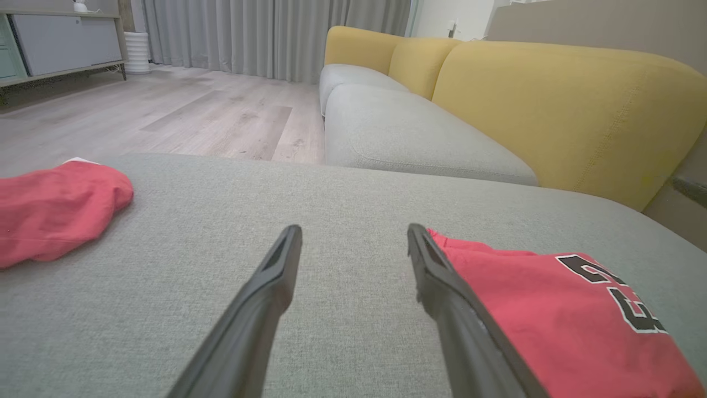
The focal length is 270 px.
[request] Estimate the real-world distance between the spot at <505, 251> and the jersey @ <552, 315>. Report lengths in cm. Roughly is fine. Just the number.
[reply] 9
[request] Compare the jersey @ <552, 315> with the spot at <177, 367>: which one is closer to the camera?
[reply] spot at <177, 367>
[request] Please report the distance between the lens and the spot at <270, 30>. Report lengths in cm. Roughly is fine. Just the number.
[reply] 312
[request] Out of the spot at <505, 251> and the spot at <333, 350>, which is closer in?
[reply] spot at <333, 350>
